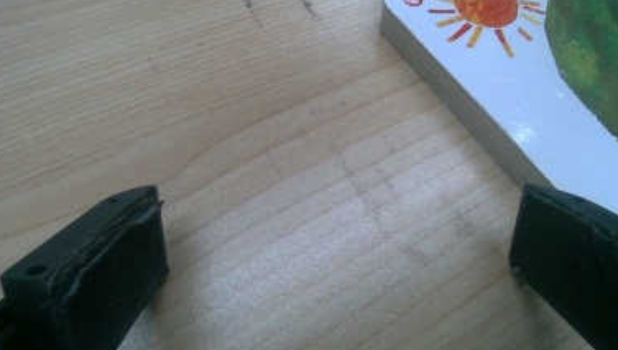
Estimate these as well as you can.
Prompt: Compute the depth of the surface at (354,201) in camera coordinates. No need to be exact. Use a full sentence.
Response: The surface at (354,201) is at a depth of 10 cm.

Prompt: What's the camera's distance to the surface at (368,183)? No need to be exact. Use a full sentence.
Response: The distance between the camera and the surface at (368,183) comes out to 11 cm.

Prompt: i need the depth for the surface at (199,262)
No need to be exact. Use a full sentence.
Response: From the lens, the surface at (199,262) is about 10 cm away.

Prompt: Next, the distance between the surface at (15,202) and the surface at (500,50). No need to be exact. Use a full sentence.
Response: A straight line from the surface at (15,202) to the surface at (500,50) would be 16 cm long.

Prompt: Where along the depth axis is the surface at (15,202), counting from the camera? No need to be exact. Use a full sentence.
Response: The surface at (15,202) has a depth from the camera of 10 cm.

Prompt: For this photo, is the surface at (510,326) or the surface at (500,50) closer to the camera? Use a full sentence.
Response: When the surface at (510,326) and the surface at (500,50) are compared by distance to the camera, the closer is the surface at (510,326).

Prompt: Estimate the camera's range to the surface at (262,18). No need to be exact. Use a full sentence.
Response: The camera sees the surface at (262,18) at a depth of 14 cm.

